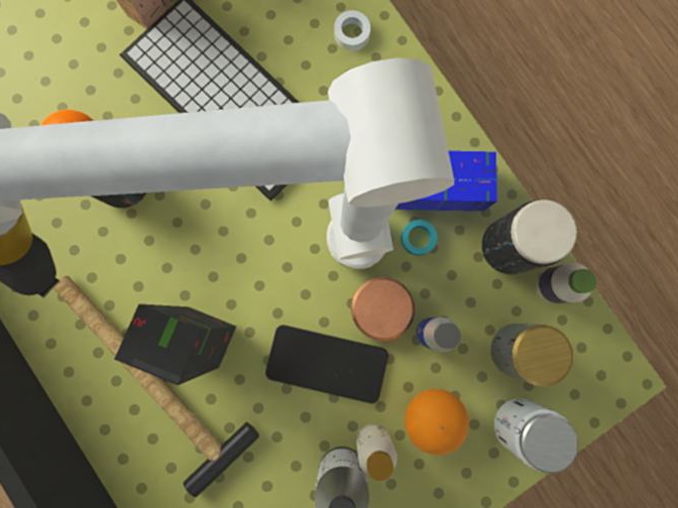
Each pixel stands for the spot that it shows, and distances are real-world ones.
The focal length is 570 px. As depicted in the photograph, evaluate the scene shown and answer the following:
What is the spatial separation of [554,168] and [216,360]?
1.18 m

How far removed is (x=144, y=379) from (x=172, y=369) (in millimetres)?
196

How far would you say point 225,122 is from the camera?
35.0 cm

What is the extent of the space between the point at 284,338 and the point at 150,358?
0.22 m

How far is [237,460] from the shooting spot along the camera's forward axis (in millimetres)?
774

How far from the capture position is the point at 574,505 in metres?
1.47

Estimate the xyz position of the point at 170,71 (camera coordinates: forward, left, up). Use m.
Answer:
(0.815, 0.238, 0.258)

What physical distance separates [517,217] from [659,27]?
1338mm

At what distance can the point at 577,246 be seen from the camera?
154.7cm

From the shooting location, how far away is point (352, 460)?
0.71 meters

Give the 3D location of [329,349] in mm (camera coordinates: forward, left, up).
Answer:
(781, 13, -130)

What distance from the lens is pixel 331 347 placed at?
0.78 m

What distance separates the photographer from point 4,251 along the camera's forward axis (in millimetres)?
500

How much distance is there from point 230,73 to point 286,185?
0.18 meters

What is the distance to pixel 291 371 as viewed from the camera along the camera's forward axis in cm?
77.8

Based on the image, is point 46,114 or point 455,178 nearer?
point 455,178

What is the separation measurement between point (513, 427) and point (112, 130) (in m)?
0.56

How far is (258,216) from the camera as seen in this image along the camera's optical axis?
2.656ft

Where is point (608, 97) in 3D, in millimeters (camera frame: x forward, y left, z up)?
(1592, -762, 443)
